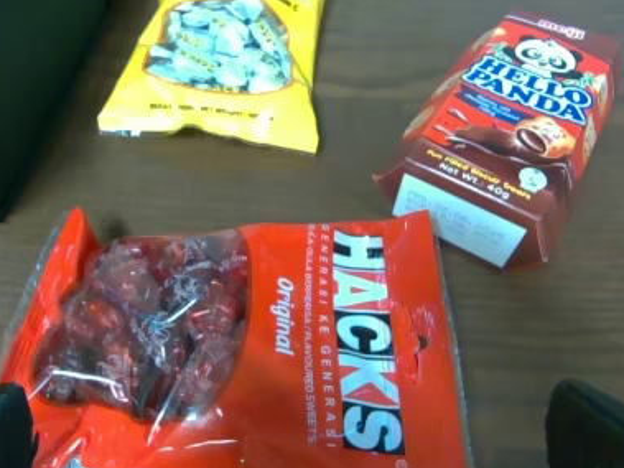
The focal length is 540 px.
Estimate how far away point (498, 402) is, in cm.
20.5
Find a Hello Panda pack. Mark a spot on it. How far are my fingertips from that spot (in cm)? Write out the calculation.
Where the fingertips would meet: at (280, 423), depth ~ 9.5 cm
Hello Panda pack: at (504, 131), depth ~ 23.3 cm
Forward = object depth - fingertip depth = 23.3 - 9.5 = 13.8 cm
Right of the fingertips ~ 9.8 cm
Down from the fingertips ~ -7.7 cm
Straight-line distance = sqrt(forward**2 + right**2 + down**2) = sqrt(13.8**2 + 9.8**2 + (-7.7)**2) = 18.6 cm
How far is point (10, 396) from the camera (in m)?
0.090
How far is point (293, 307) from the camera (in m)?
0.193
